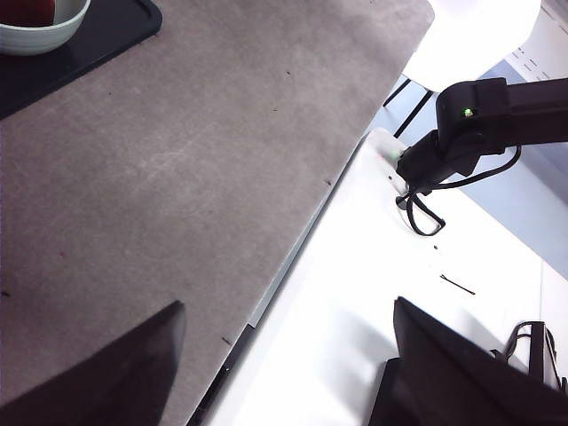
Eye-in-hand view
the bowl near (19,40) offset from fingertips - Left: 21 cm, up: 9 cm, forward: 23 cm
